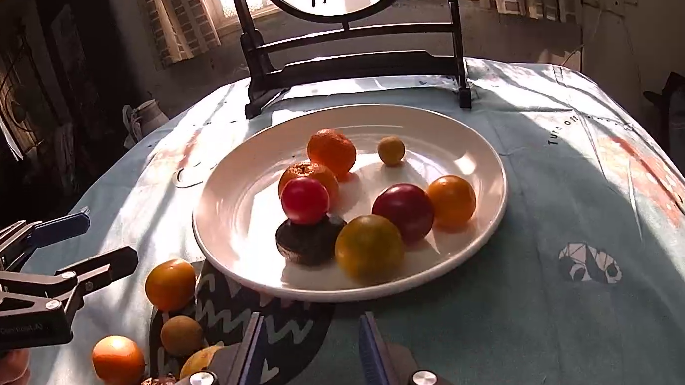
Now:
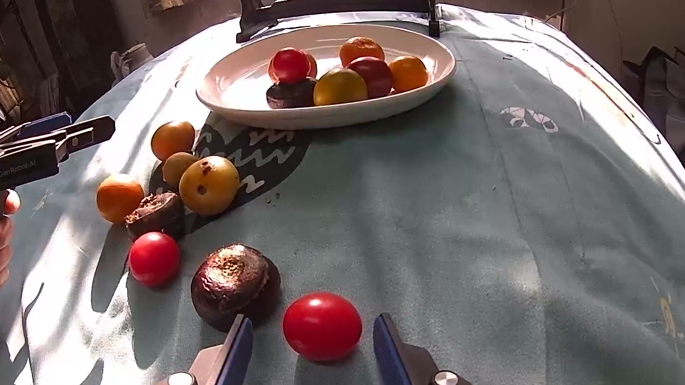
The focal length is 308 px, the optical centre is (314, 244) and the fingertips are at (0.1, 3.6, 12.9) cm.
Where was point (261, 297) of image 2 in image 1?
out of view
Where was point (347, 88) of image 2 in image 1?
[378, 251]
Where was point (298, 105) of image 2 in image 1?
[315, 264]
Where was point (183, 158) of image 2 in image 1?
[183, 326]
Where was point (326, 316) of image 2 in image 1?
out of view
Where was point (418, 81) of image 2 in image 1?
[464, 215]
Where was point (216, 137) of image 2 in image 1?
[221, 283]
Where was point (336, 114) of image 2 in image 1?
[363, 293]
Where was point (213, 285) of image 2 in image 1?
out of view
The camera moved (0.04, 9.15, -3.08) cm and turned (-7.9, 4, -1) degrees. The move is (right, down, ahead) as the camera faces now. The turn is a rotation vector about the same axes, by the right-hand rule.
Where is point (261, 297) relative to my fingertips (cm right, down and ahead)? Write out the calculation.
Same point in image 1: out of view, so can't triangulate
Estimated depth ≈ 13.4 cm
Right of the camera = (x - centre x) × depth / focal length = (261 - 314) × 13.4 / 308 = -2.3 cm
Down from the camera = (y - centre y) × depth / focal length = (297 - 244) × 13.4 / 308 = 2.3 cm
Offset = (right, down, depth) - fingertips = (-2.3, 2.3, 13.4) - (0.1, 3.6, 12.9) = (-2.4, -1.3, 0.5) cm
Between the fingers? maybe
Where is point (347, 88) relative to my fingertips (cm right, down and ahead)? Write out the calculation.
Same point in image 1: (378, 251)
Lens distortion: too large to triangulate
Estimated depth ≈ 19.7 cm
Right of the camera ≈ 2.3 cm
Down from the camera ≈ -11.0 cm
Offset = (right, down, depth) - fingertips = (2.3, -11.0, 19.7) - (0.1, 3.6, 12.9) = (2.2, -14.6, 6.8) cm
Between the fingers? no
